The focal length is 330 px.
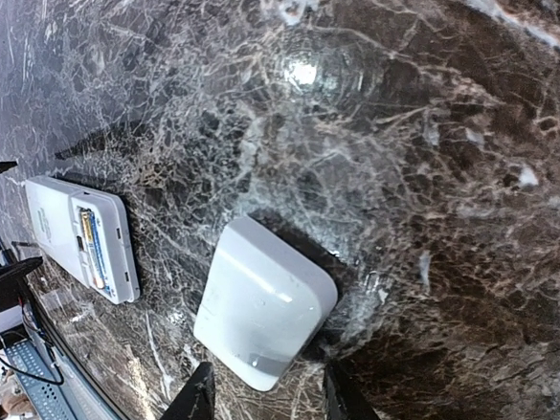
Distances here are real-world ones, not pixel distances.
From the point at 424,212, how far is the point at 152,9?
0.113m

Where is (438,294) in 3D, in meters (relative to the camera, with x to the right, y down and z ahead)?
(0.038, 0.020, 0.071)

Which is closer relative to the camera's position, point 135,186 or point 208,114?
point 208,114

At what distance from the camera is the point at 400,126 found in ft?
0.219

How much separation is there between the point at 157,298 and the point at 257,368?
6.8 centimetres

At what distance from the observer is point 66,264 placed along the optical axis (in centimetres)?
16.7

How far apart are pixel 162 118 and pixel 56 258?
0.138m

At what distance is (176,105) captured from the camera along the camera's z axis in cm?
10.3

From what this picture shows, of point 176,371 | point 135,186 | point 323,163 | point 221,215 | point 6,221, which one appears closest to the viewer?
point 323,163

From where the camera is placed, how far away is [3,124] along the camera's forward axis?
11.21 inches

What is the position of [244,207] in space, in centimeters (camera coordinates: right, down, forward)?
(-1.1, -0.1, 9.8)

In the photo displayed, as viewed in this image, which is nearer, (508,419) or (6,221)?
(508,419)

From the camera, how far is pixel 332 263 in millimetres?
85

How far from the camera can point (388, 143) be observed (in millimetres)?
69

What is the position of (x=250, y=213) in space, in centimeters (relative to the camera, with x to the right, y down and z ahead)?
(-0.9, 0.1, 9.7)

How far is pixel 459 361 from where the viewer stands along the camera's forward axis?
2.78 inches

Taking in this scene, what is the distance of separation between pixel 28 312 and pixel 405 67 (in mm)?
628

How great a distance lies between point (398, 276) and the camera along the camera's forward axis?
7.6 centimetres

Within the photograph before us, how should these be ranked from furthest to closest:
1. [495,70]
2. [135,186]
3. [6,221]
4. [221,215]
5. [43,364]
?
[43,364] → [6,221] → [135,186] → [221,215] → [495,70]

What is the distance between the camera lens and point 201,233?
11.2cm

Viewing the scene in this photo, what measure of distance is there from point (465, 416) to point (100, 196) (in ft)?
0.545

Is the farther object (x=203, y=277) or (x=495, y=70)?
(x=203, y=277)

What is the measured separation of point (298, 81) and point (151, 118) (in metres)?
0.063
